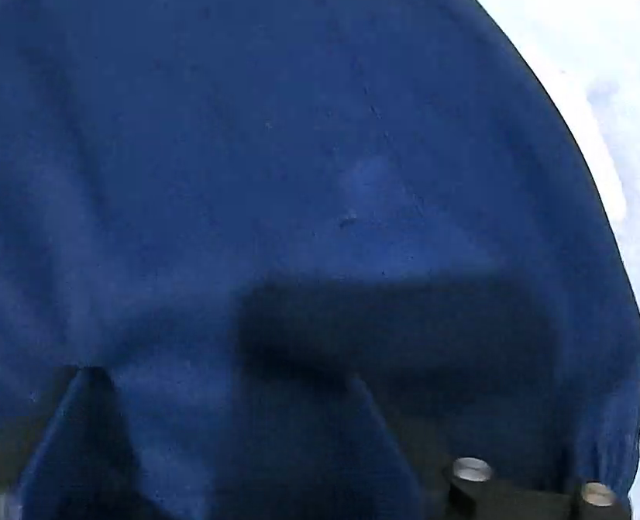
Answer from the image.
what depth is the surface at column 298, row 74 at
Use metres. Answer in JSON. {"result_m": 0.157}
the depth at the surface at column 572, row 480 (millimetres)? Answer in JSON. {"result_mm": 114}
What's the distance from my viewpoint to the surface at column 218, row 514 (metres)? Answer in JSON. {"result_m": 0.093}
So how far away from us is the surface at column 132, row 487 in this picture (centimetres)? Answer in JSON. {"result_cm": 9.1}
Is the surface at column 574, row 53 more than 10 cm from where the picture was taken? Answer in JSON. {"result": true}
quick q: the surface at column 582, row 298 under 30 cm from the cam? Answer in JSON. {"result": true}
